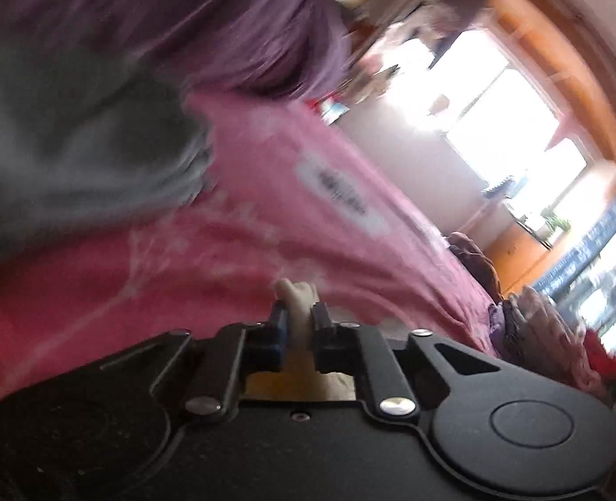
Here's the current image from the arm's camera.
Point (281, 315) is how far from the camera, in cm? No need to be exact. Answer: 12 centimetres
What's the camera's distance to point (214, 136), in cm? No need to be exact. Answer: 38 centimetres
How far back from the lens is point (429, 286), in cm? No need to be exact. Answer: 53 centimetres
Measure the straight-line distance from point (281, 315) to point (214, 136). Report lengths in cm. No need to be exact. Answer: 33 centimetres
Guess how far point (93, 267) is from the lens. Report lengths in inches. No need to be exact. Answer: 6 inches
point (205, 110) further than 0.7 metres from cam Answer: no
